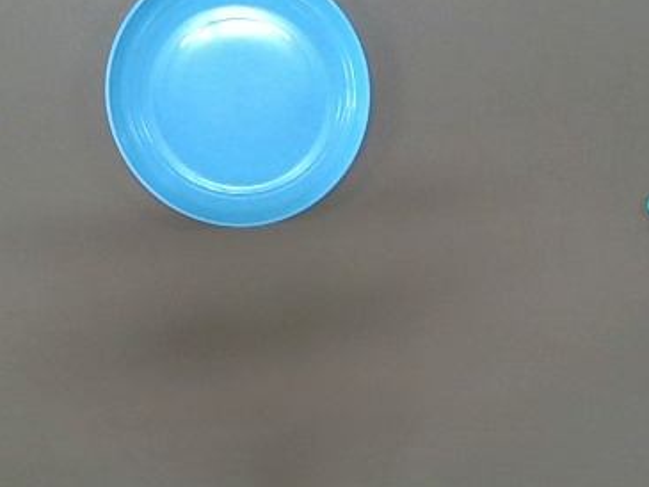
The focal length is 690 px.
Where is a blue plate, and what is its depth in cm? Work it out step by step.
Position in the image: (237, 80)
Opposite edges: (107, 92), (368, 92)
Size in the image = 368 - 107 = 261 px
True size ≈ 19.6 cm
Distance = focal length * true size / size in the image = 690 * 19.6 / 261 = 51.8 cm
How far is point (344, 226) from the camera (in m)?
0.57
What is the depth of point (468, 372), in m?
0.61
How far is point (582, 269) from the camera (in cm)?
59.3
